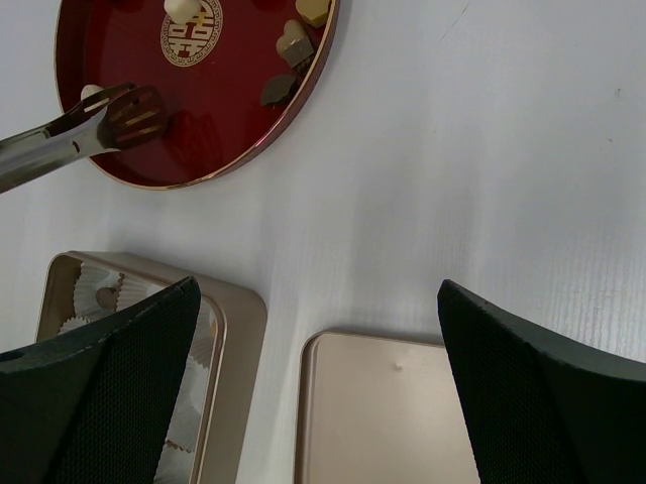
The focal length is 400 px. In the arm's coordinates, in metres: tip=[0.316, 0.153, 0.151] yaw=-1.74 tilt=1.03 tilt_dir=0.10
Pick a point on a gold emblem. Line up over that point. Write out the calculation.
Gold emblem: pixel (189, 42)
Spot straight below the gripper: (398, 285)
Offset right in the picture ≈ -0.184 m
Offset up in the picture ≈ 0.214 m
Picture right, in the arm's axes = (cos(yaw), sin(yaw)) = (cos(-1.74), sin(-1.74)) = (-0.168, -0.986)
Picture up, in the arm's axes = (-sin(yaw), cos(yaw)) = (0.986, -0.168)
Move = offset right · picture right + offset up · picture up = -0.184 · (-0.168, -0.986) + 0.214 · (0.986, -0.168) = (0.242, 0.145) m
New position = tip + move = (0.316, 0.153) + (0.242, 0.145) = (0.558, 0.298) m
Length of the move = √(0.242² + 0.145²) = 0.282 m
Already lined up (within 0.02 m)? 0.282 ≥ 0.02, so no
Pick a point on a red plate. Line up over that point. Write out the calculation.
Red plate: pixel (209, 70)
Spot straight below the gripper: (398, 285)
Offset right in the picture ≈ -0.160 m
Offset up in the picture ≈ 0.184 m
Picture right, in the arm's axes = (cos(yaw), sin(yaw)) = (cos(-1.74), sin(-1.74)) = (-0.168, -0.986)
Picture up, in the arm's axes = (-sin(yaw), cos(yaw)) = (0.986, -0.168)
Move = offset right · picture right + offset up · picture up = -0.160 · (-0.168, -0.986) + 0.184 · (0.986, -0.168) = (0.208, 0.127) m
New position = tip + move = (0.316, 0.153) + (0.208, 0.127) = (0.524, 0.280) m
Length of the move = √(0.208² + 0.127²) = 0.244 m
Already lined up (within 0.02 m)? 0.244 ≥ 0.02, so no
